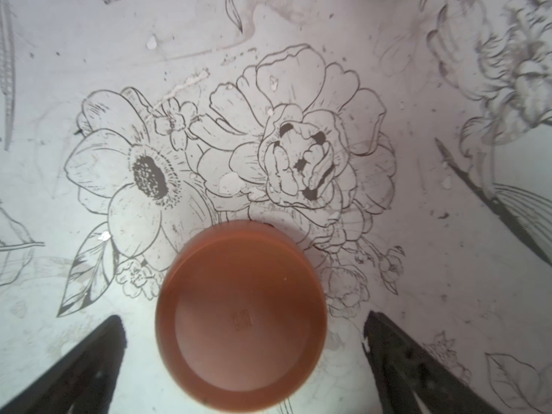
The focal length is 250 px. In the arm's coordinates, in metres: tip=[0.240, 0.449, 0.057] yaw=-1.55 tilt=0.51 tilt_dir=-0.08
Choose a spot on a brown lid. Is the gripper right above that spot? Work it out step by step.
Brown lid: pixel (240, 317)
Spot straight below the gripper: (244, 305)
Error right in the image ≈ -0.002 m
Error up in the image ≈ -0.005 m
Image right, in the arm's axes = (cos(yaw), sin(yaw)) = (cos(-1.55), sin(-1.55)) = (0.021, -1.000)
Image up, in the arm's axes = (-sin(yaw), cos(yaw)) = (1.000, 0.021)
Move = error right × image right + error up × image up = -0.002 × (0.021, -1.000) + (-0.005) × (1.000, 0.021) = (-0.005, 0.002) m
New position = tip + move = (0.240, 0.449) + (-0.005, 0.002) = (0.235, 0.451) m
Distance to move = √((-0.005)² + 0.002²) = 0.005 m
Lined up (within 0.02 m)? 0.005 < 0.02, so yes
